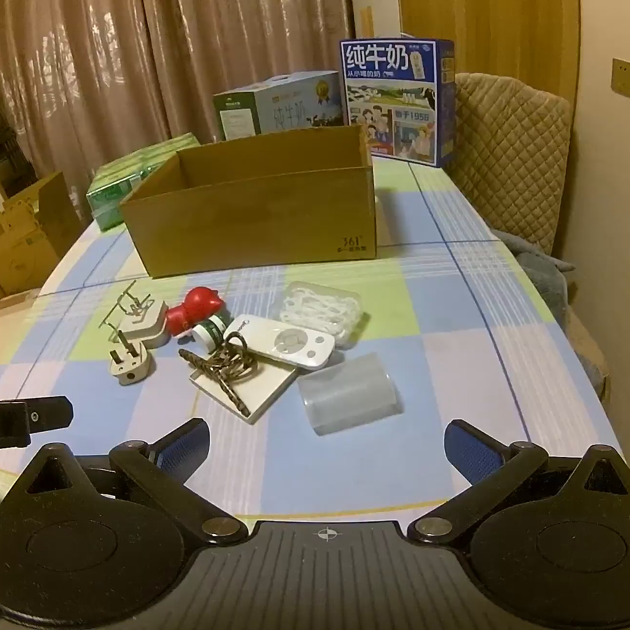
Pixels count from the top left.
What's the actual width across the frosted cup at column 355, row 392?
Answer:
~73 mm
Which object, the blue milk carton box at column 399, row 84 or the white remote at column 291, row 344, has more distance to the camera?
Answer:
the blue milk carton box
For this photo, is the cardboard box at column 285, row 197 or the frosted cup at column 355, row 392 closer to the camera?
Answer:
the frosted cup
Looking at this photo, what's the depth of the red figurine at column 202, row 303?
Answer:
~381 mm
